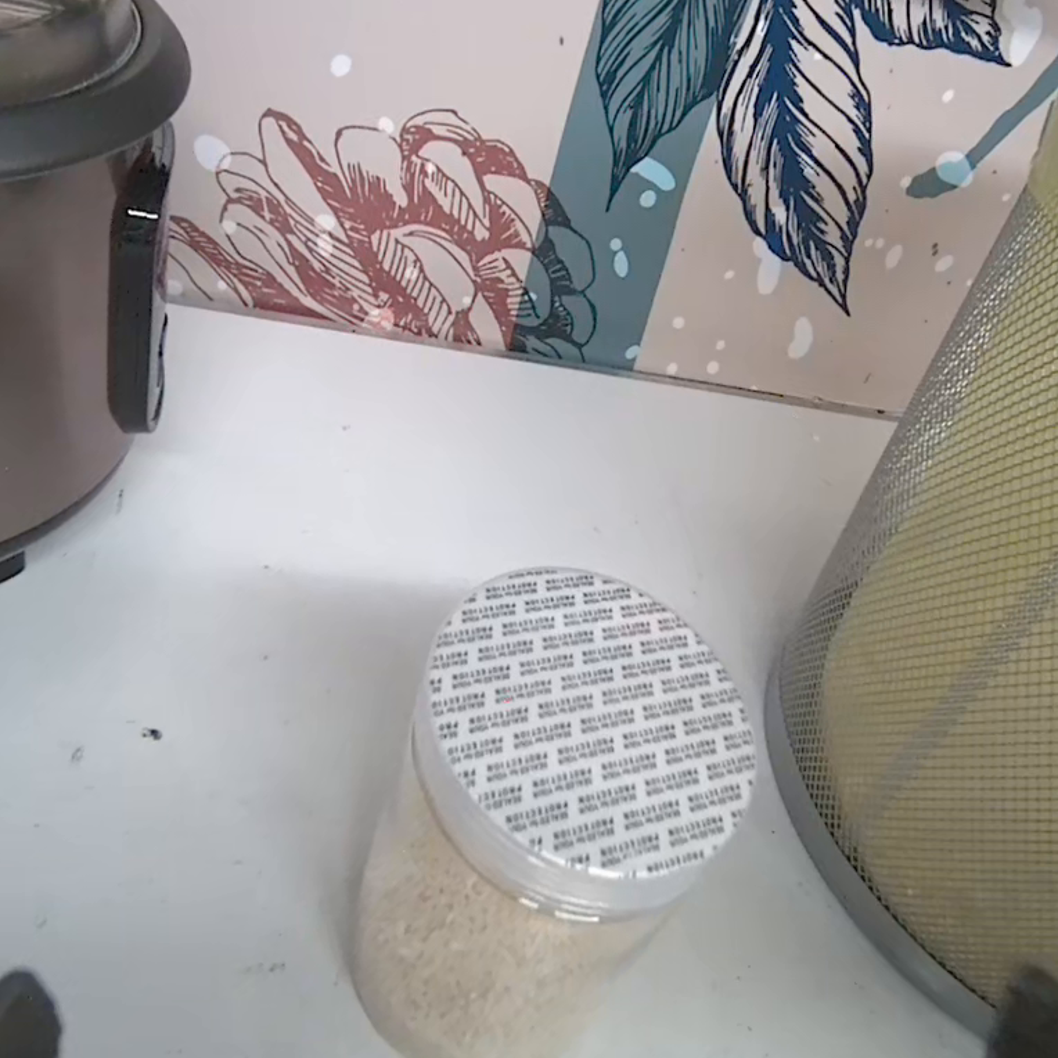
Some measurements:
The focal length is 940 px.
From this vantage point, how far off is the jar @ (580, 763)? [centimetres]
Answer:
roughly 21.2 centimetres
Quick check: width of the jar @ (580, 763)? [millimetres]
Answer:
roughly 69 millimetres
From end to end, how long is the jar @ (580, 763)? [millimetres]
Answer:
roughly 141 millimetres
